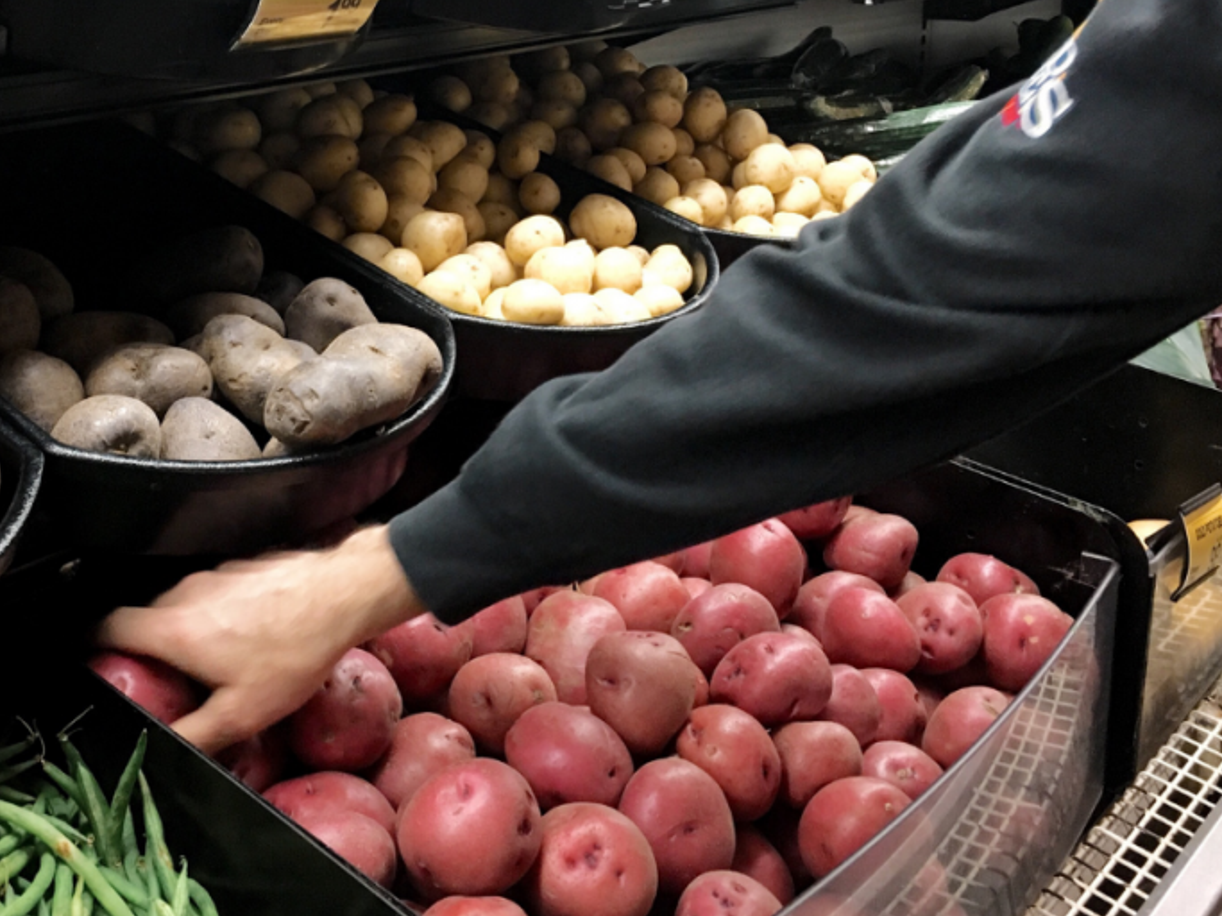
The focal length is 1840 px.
[request] Depth to the red potato at [469, 831], please. (in metres)
[reply] 0.859 m
[request] What gripper opening do I need for the red potato at [469, 831], in metres?
[reply] 0.070 m
